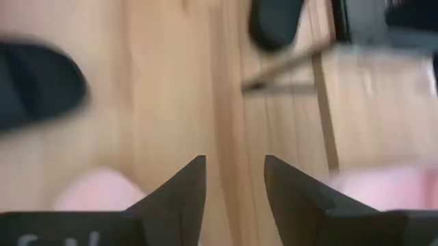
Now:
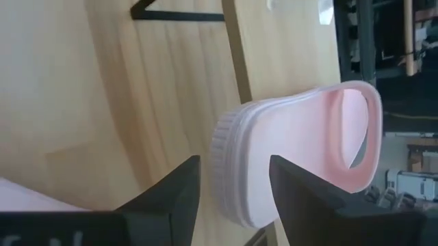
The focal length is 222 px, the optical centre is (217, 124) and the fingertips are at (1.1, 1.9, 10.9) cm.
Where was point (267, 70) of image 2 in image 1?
[356, 144]
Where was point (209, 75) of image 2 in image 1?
[299, 136]
